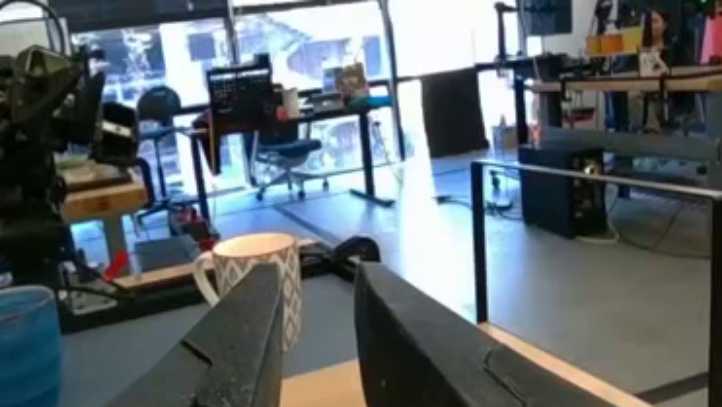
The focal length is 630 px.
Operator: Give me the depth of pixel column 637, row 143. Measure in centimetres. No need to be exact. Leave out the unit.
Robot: 280
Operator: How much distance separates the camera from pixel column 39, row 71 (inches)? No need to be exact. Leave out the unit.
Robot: 21
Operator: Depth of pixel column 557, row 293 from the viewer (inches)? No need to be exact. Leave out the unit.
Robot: 95
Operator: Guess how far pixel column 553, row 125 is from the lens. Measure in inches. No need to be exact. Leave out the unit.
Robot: 130
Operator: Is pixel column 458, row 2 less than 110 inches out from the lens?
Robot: no
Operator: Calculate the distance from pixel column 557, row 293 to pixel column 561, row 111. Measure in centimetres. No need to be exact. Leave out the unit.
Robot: 119
